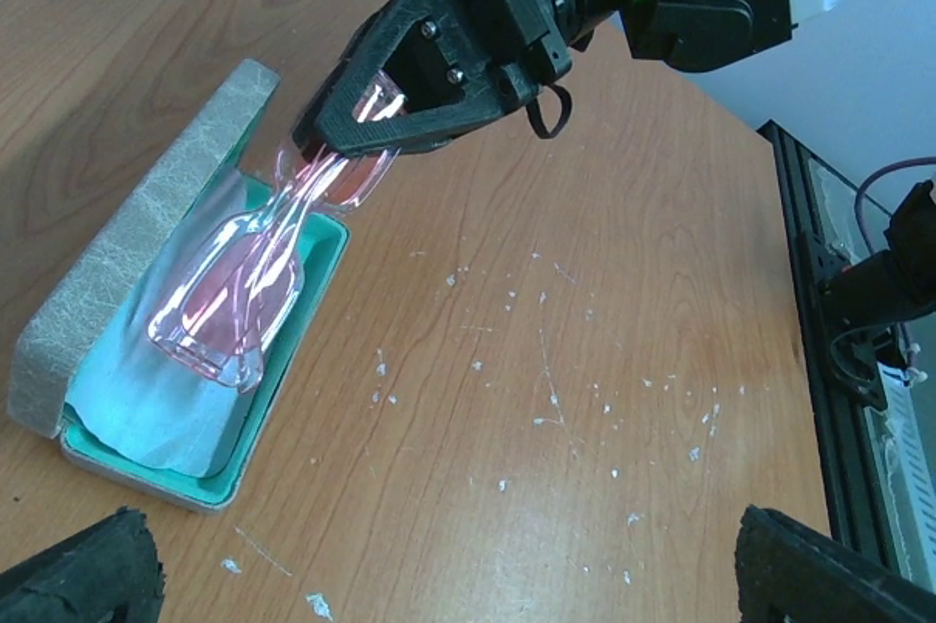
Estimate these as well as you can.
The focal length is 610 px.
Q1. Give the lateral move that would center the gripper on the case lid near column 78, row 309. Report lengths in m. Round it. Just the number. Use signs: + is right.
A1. -0.10

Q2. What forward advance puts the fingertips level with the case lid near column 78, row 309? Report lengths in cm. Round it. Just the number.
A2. 8

